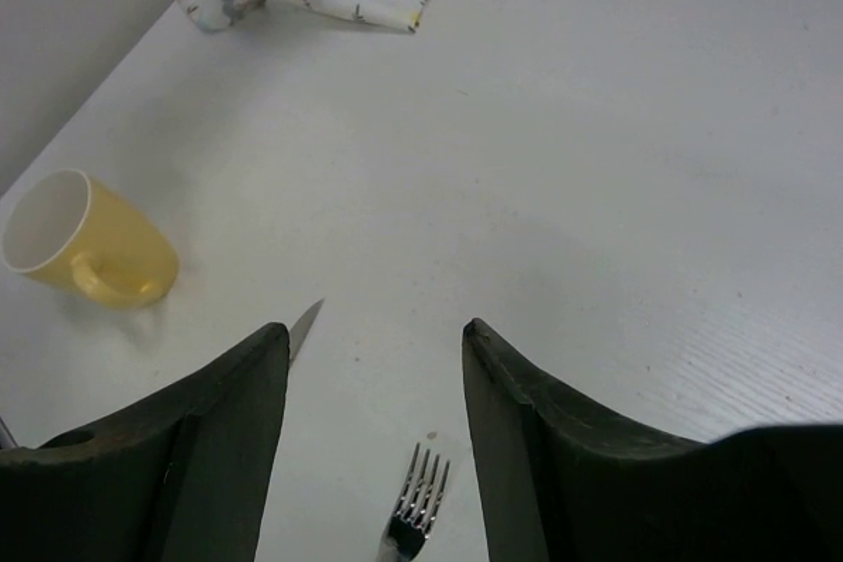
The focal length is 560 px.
Q: Is the gripper's left side, from the camera's view, the side facing the cup?
A: Yes
Q: If a tool sits on the right side of the cup in the camera's view and pushes it sideways, will the cup move away from the gripper?
A: Yes
